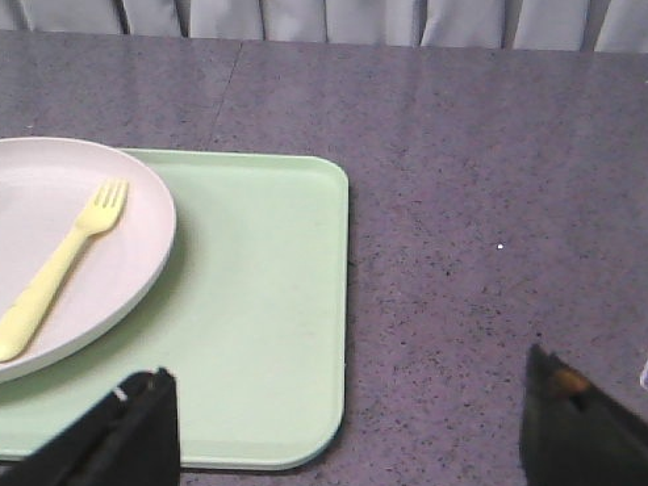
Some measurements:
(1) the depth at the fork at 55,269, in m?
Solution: About 0.420 m.
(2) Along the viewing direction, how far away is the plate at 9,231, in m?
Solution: Somewhere near 0.449 m.
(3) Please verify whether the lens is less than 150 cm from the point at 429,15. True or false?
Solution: True
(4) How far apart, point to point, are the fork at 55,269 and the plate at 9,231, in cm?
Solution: Around 5.8 cm, point to point.
